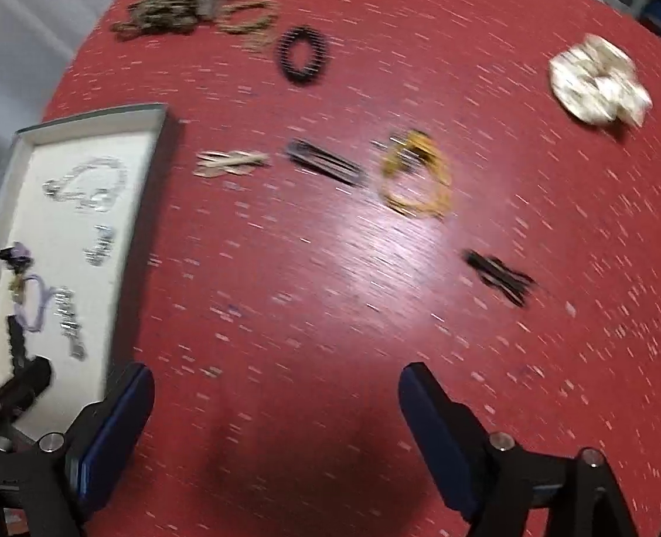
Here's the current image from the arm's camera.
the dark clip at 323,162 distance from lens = 0.242m
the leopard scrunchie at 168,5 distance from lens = 0.262m
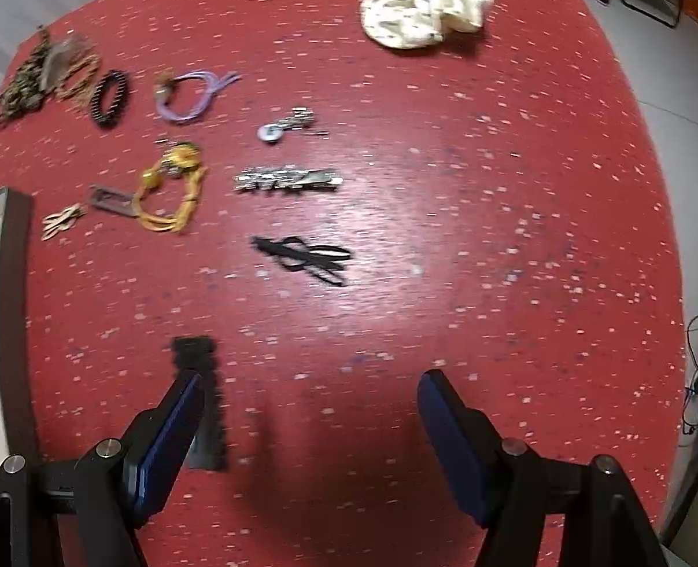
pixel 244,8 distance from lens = 0.230m
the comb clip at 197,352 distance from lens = 0.186m
